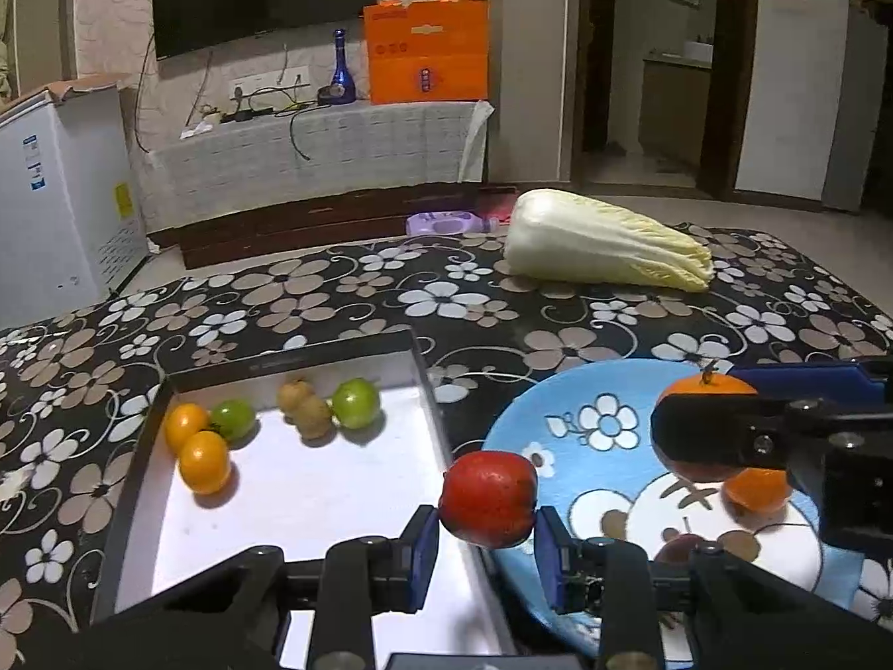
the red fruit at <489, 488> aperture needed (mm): 29
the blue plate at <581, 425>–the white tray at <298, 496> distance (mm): 170
